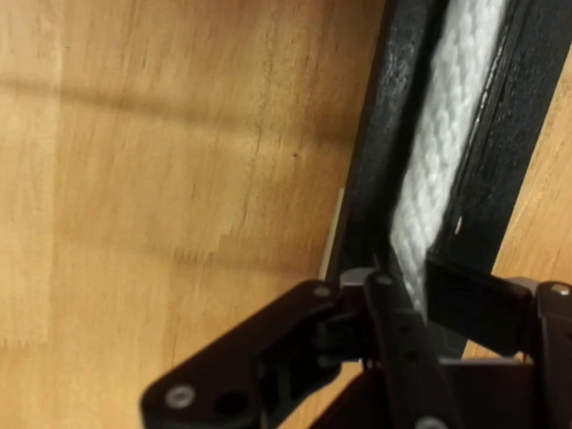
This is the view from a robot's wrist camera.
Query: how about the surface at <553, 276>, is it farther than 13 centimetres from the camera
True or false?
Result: true
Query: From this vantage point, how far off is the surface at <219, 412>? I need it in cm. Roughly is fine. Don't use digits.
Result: nine centimetres
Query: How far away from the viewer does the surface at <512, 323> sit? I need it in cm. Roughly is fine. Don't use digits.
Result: ten centimetres
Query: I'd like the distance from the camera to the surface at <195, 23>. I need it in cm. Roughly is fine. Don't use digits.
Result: nineteen centimetres
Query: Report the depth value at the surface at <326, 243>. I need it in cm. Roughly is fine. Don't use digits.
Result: twenty-three centimetres
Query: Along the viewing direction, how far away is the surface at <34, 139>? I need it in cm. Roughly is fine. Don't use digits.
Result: twenty centimetres
